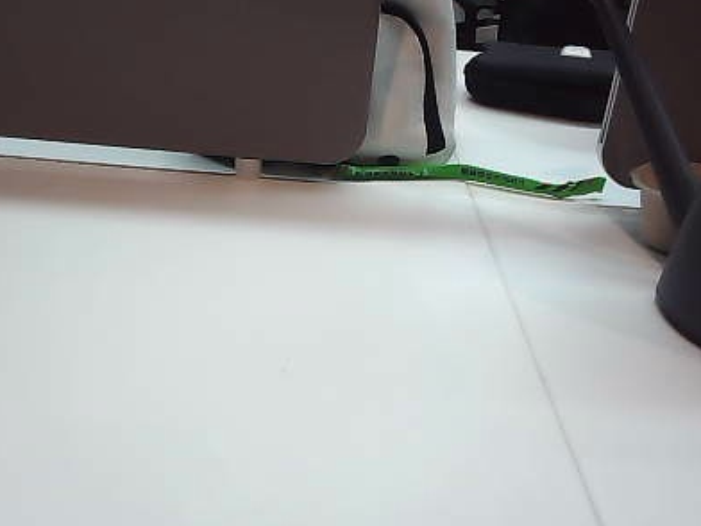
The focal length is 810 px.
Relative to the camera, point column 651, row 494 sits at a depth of 0.38m.
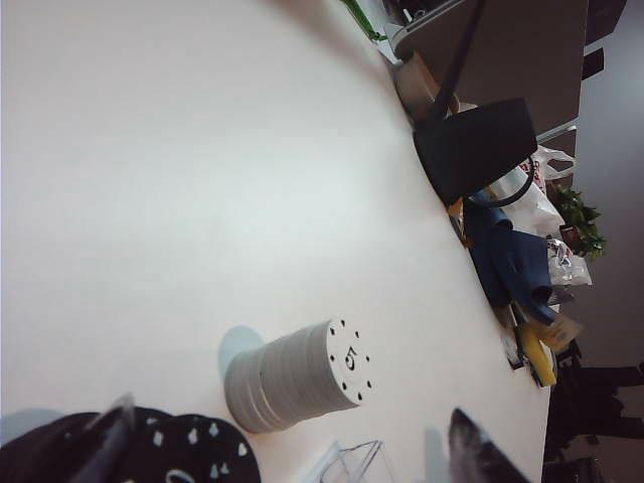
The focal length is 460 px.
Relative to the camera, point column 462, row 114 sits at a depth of 0.74m.
